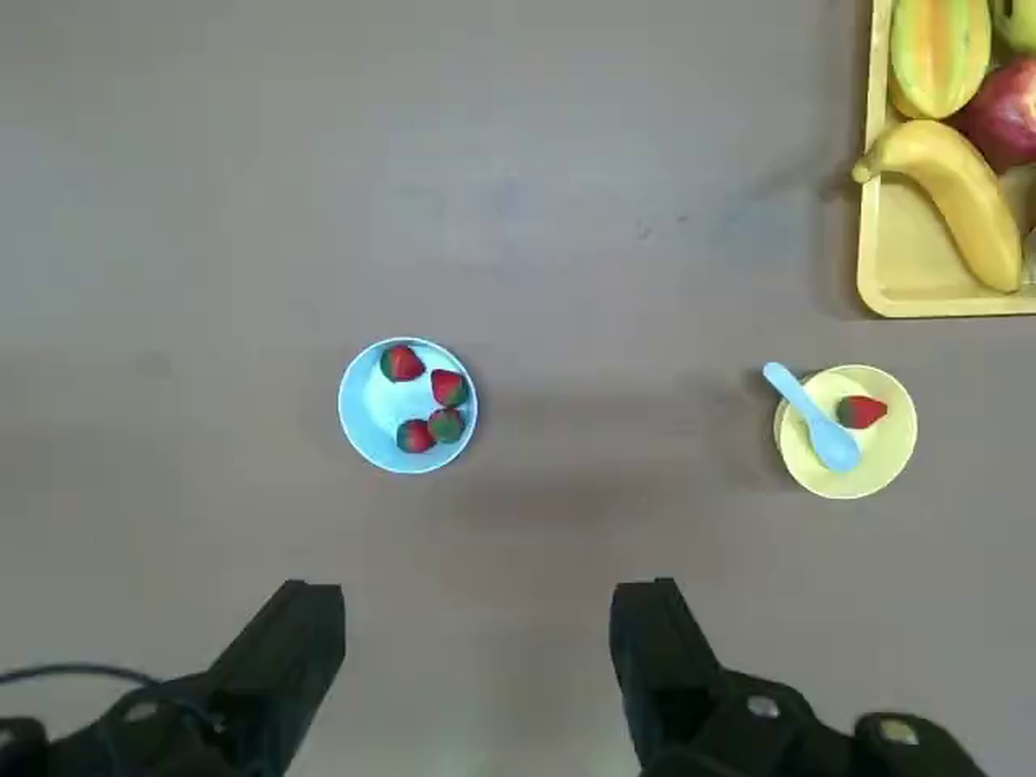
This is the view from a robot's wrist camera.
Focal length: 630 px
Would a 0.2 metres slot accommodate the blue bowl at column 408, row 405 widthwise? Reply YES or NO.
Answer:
YES.
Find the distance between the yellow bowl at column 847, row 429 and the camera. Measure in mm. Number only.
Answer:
570
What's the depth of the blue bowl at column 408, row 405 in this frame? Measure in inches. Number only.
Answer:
22.7
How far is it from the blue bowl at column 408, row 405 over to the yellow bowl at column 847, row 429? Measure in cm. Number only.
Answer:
40.2
